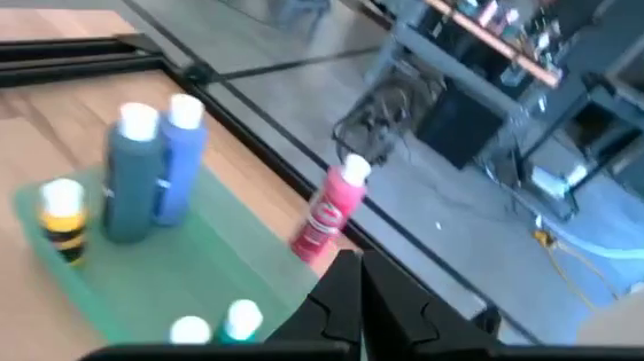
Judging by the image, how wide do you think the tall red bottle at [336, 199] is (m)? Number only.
0.05
